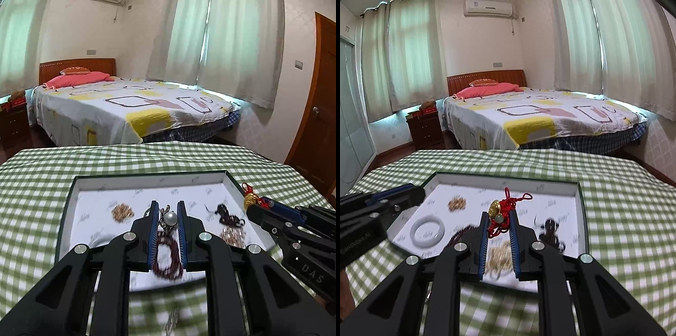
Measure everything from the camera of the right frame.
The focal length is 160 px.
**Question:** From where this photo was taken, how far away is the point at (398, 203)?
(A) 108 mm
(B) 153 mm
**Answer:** A

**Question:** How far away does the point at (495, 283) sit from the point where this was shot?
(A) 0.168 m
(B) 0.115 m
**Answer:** A

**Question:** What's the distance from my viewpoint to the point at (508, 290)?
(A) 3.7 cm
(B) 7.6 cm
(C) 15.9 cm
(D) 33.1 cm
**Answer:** C

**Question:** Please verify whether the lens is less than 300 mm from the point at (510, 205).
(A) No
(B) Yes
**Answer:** B

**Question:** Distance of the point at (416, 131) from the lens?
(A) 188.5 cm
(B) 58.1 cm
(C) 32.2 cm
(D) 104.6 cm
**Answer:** A

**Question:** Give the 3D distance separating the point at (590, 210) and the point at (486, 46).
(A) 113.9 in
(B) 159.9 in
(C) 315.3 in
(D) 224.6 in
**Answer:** A

